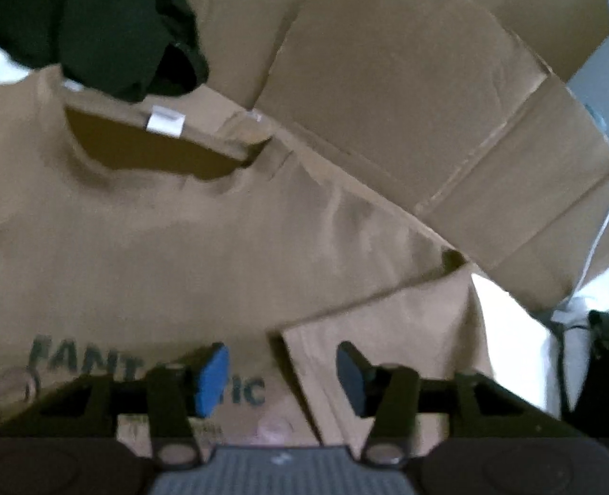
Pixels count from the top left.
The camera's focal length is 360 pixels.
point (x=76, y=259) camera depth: 14.9 cm
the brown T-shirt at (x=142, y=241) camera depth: 17.2 cm
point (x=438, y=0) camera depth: 22.5 cm
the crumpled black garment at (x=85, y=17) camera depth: 20.3 cm
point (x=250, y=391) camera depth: 16.0 cm
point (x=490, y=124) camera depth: 28.3 cm
